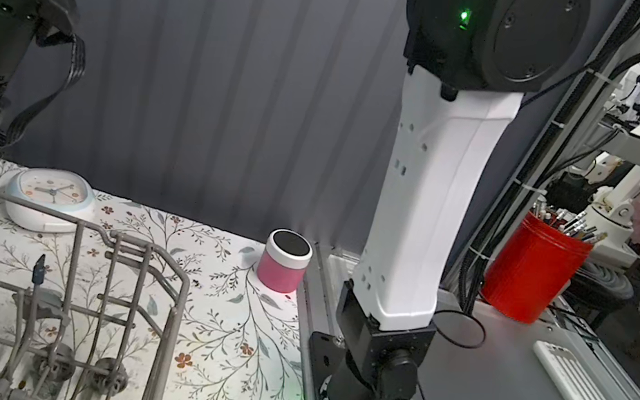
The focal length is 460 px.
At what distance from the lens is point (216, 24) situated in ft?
1.974

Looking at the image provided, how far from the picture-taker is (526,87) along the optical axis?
308mm

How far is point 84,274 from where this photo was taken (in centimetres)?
49.3

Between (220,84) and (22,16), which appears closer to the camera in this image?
(22,16)

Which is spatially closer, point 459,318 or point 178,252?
point 178,252

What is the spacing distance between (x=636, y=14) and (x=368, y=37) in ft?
1.048

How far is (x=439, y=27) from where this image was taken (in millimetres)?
313

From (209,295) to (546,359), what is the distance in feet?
1.692

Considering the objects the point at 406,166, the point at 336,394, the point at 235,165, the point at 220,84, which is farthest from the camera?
the point at 235,165

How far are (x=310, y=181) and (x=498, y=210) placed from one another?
0.295 meters

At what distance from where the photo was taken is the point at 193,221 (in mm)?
726

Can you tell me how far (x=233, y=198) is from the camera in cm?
71.8

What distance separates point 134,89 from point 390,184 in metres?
0.418

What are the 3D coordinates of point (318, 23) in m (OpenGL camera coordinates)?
(-0.007, 0.210, -0.620)

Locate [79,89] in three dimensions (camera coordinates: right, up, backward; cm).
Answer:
(-33.7, 14.4, -61.5)

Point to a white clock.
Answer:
[50,198]

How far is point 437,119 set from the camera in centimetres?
32.7

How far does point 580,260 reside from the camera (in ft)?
2.633
